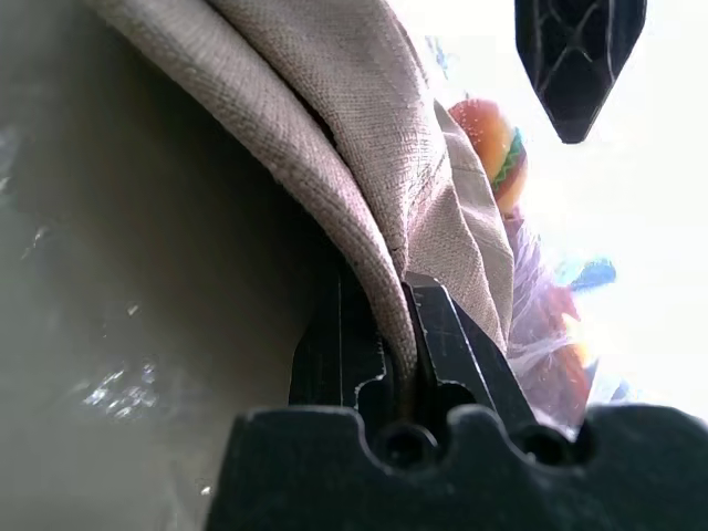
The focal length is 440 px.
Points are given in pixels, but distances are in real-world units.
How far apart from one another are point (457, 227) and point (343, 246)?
0.231 feet

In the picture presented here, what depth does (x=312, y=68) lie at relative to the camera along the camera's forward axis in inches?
3.33

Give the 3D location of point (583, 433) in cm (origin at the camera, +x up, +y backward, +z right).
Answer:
(-2.2, -5.6, 3.1)

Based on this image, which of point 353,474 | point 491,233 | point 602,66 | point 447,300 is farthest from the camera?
point 491,233

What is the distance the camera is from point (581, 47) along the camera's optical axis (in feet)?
0.362

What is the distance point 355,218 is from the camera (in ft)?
0.218

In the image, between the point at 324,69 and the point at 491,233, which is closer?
the point at 324,69

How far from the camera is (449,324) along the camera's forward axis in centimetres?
7.1

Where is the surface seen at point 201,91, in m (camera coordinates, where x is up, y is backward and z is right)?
(0.025, -0.062, -0.021)

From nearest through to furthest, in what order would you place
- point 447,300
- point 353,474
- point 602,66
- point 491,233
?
point 353,474
point 447,300
point 602,66
point 491,233

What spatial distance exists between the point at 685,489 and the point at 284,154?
64mm

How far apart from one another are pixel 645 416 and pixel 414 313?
0.035 meters

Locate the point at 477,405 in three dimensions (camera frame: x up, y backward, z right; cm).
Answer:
(-1.9, -6.0, 1.8)

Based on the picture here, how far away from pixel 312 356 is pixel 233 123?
0.120 feet

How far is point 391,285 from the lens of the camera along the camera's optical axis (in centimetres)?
6.8

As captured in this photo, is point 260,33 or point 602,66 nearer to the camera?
point 260,33

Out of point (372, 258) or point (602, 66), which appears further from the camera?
point (602, 66)

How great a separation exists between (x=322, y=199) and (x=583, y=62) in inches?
3.56

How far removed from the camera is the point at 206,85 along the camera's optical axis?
62 millimetres

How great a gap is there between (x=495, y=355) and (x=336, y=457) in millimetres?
29

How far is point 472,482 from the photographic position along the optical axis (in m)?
0.050

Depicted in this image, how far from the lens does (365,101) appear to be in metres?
0.093

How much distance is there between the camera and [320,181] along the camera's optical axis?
0.065 meters
